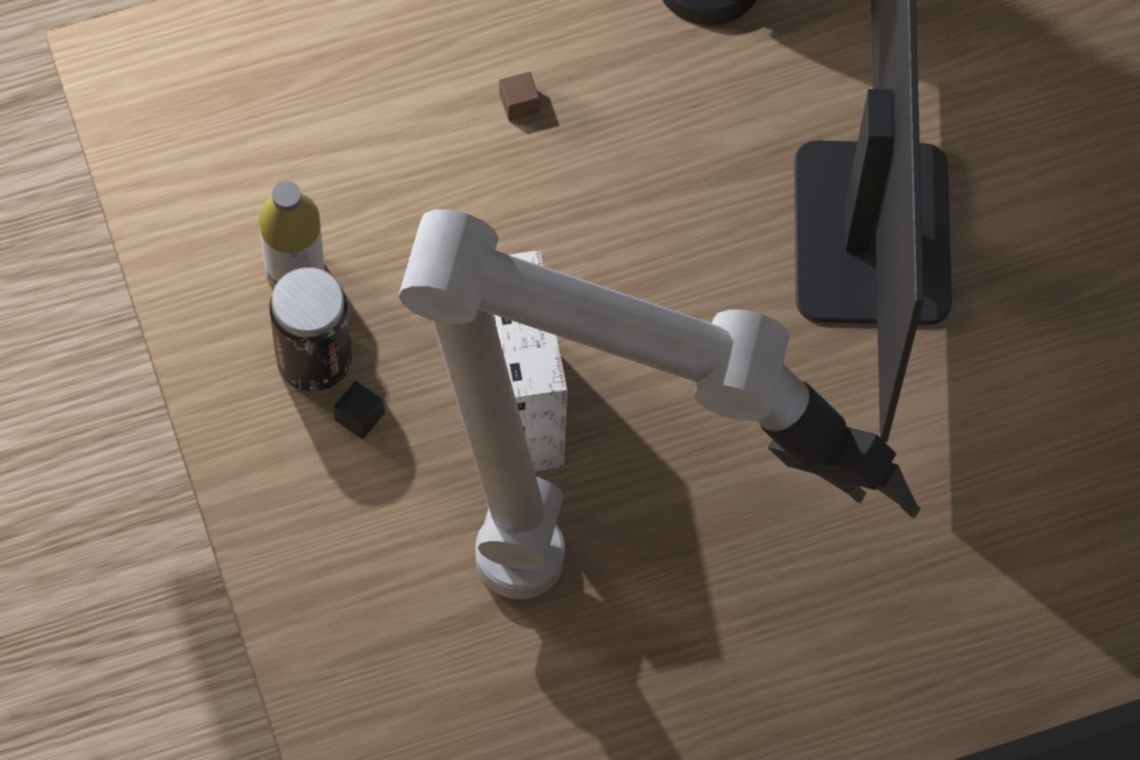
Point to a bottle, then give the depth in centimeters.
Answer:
(289, 232), 377.1 centimeters

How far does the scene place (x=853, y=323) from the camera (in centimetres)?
390.3

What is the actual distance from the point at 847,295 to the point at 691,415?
0.220m

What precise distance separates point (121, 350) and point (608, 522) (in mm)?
1293

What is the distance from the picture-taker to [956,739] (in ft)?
12.180

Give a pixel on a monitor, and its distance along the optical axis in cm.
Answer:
(877, 214), 384.5 cm

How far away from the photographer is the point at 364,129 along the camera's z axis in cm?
398.8

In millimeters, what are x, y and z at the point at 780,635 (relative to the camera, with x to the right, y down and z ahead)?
(220, 268, 3755)

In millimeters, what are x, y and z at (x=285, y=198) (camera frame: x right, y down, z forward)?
(-296, -189, 3739)

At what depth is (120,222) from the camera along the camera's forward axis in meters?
3.935

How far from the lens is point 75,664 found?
471.7 cm

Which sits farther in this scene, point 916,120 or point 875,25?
point 875,25

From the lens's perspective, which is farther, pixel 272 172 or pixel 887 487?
pixel 272 172

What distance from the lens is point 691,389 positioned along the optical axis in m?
3.867

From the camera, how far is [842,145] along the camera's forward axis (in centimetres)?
398.0

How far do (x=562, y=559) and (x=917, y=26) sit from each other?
30.43 inches

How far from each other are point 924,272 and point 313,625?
0.773 meters

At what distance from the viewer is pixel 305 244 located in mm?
3791
